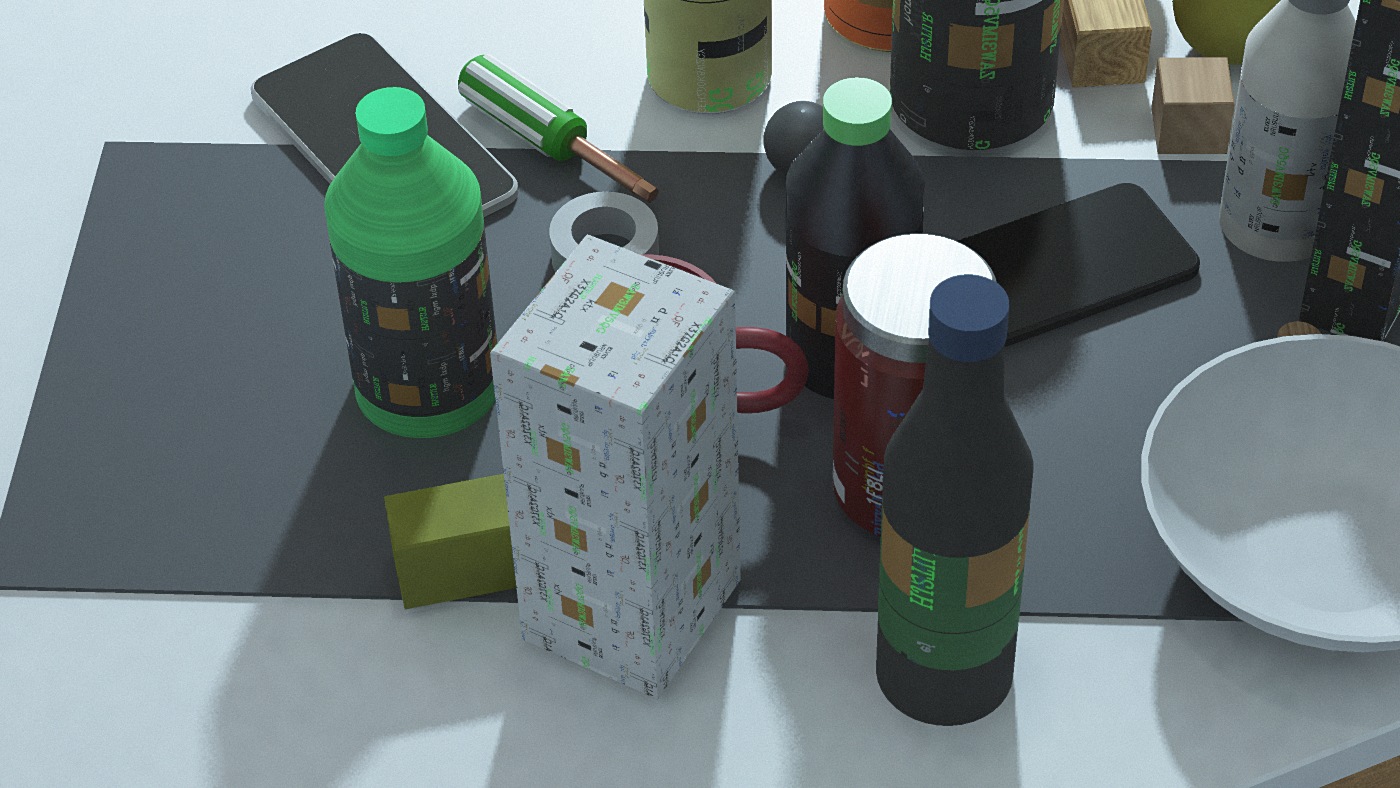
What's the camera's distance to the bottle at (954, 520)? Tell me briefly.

Somewhere near 1.13 m.

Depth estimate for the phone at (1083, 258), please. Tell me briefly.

Depth: 1.41 m.

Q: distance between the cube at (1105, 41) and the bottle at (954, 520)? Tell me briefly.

I get 0.43 m.

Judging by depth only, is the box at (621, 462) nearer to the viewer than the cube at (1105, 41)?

yep

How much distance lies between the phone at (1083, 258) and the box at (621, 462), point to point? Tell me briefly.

Around 0.36 m, point to point.

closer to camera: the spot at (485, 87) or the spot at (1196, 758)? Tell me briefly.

The spot at (1196, 758) is in front.

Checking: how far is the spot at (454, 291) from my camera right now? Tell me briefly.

Close to 1.28 m.

